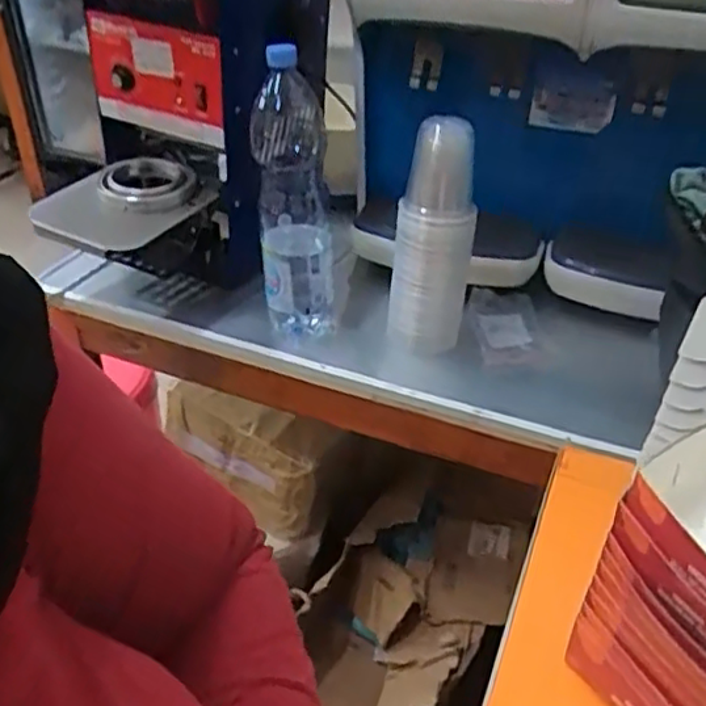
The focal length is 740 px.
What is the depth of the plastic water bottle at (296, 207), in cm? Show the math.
Opposite edges: (281, 44), (299, 333)
Real size ≈ 34.6 cm
Apparent size = √((299 − 281)² + (333 − 44)²) = 290 px
Distance from the camera = focal length × real size ÷ apparent size = 740 × 34.6 ÷ 290 = 88.3 cm
